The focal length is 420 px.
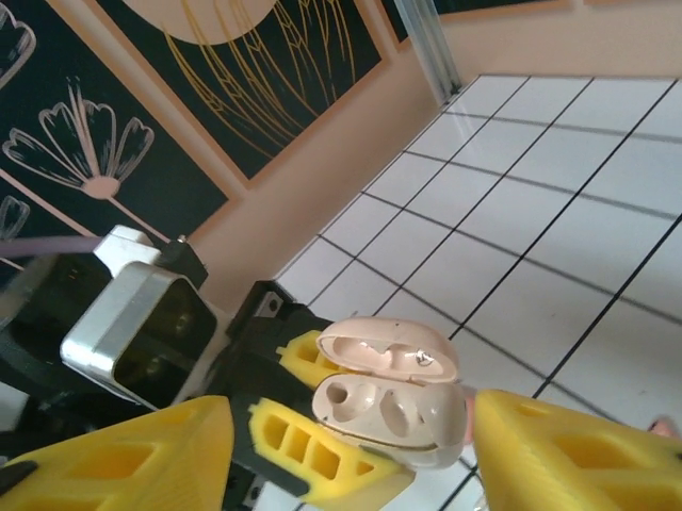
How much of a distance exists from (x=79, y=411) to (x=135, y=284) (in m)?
0.13

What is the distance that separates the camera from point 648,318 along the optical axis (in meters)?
0.35

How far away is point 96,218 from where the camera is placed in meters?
0.57

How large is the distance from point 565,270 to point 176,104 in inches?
20.68

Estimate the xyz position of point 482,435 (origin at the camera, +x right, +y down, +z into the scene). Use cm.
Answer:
(2.9, 3.7, 8.7)

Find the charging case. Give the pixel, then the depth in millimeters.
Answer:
(389, 409), 143 millimeters

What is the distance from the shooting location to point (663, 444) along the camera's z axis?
0.06m

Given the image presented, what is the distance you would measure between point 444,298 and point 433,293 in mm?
17

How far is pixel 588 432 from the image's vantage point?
0.226ft

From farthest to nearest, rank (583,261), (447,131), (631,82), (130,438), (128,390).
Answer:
(447,131) → (631,82) → (583,261) → (128,390) → (130,438)

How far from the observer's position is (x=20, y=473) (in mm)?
62

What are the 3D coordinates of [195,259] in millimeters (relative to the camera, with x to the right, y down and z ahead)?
(-59, 0, 171)

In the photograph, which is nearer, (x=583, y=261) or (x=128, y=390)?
(x=128, y=390)

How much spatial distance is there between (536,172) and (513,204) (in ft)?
0.18

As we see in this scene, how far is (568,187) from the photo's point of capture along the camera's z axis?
0.48 m

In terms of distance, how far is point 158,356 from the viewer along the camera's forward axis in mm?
145

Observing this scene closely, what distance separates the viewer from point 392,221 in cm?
59.8

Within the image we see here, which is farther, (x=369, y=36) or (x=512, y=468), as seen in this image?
(x=369, y=36)
